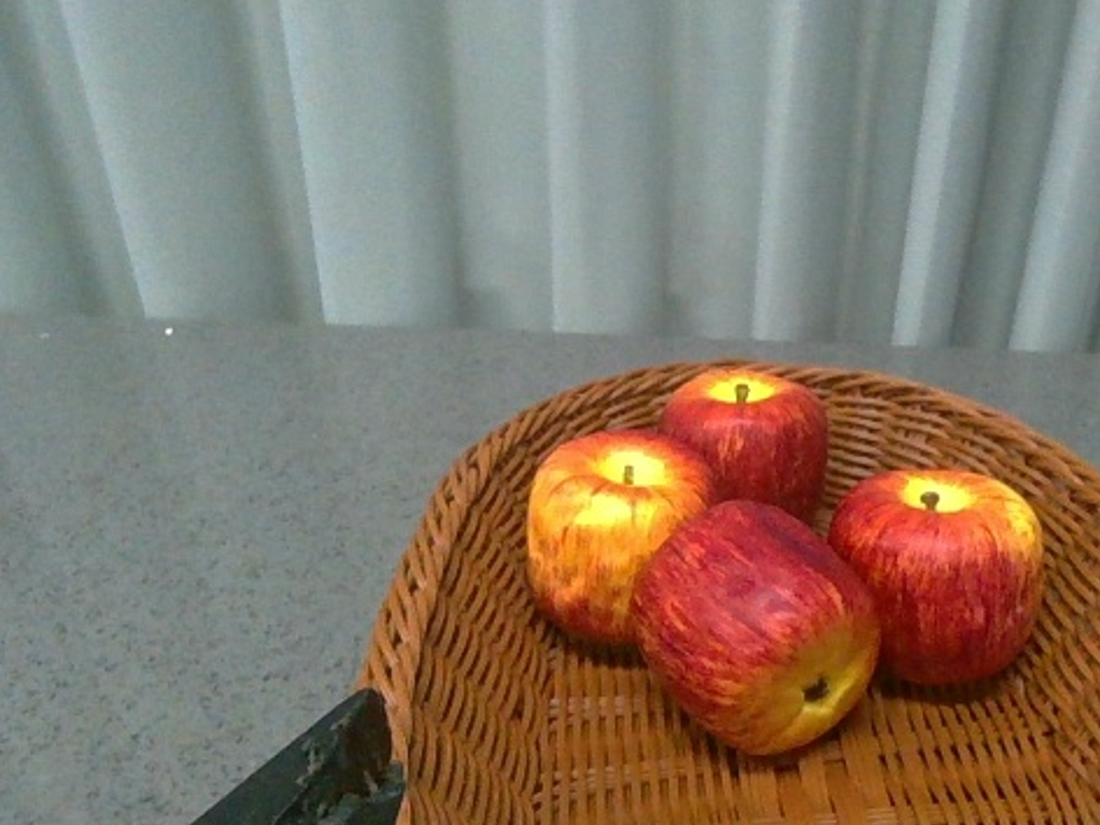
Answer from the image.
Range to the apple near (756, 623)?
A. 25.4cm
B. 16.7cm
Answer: A
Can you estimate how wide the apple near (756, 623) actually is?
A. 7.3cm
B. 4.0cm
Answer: A
